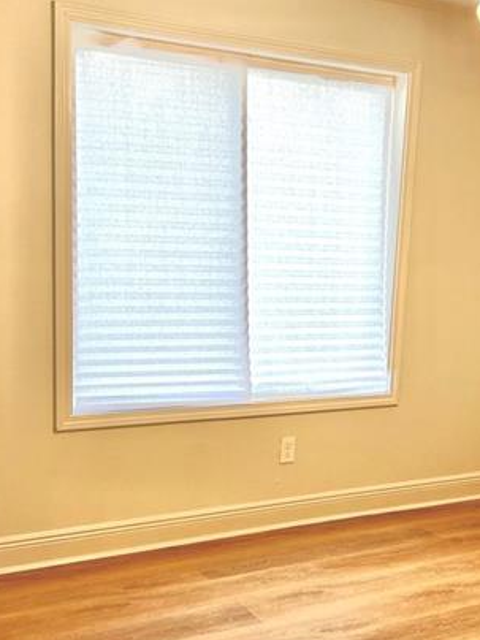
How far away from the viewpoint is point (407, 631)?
297 cm

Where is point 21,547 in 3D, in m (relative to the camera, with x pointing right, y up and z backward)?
(-0.86, -0.90, -3.45)

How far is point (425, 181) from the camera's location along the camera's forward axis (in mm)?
4191

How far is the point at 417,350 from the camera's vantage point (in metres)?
4.27

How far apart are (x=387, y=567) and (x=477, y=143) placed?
2121 millimetres

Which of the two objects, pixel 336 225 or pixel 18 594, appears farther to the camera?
pixel 336 225

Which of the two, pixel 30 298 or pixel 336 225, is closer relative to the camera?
pixel 30 298

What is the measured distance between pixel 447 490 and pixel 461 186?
5.09 ft

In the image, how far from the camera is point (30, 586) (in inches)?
130

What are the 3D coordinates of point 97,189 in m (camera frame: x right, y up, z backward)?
(-0.55, 0.50, -3.51)

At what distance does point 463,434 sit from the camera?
446 cm

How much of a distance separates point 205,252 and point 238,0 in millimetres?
1014

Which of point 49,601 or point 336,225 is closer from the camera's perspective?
point 49,601

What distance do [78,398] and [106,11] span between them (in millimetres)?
1470

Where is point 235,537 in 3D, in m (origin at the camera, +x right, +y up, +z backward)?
(-0.02, -0.97, -3.84)

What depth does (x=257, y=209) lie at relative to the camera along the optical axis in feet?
12.6

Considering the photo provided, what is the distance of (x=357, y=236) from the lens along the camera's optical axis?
4.09 metres

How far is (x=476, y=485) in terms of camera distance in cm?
453

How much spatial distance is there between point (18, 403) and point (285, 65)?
1.80 m

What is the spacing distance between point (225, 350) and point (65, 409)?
2.41ft

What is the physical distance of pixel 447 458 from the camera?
4.43 meters
